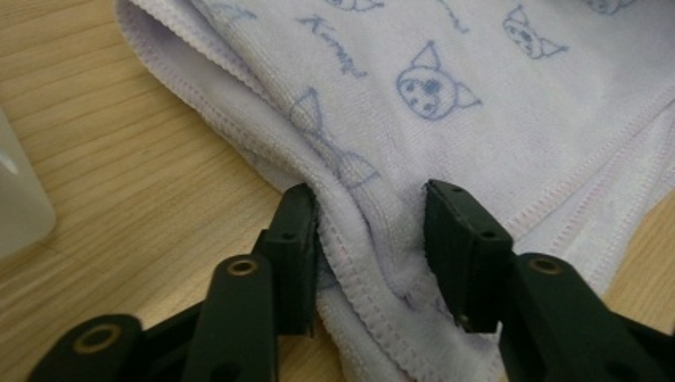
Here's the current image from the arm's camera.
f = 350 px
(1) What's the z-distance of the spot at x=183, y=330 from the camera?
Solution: 0.063 meters.
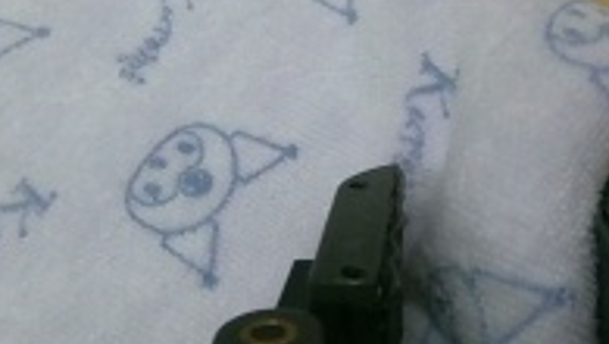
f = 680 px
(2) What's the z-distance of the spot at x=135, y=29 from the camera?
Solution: 0.134 meters.
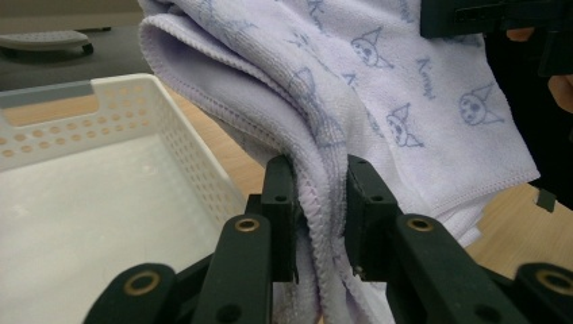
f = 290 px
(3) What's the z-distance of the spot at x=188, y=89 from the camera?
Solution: 0.102 meters.
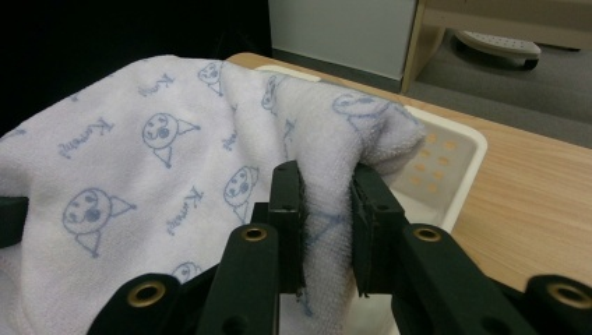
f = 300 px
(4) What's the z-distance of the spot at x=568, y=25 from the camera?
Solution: 0.952 meters.
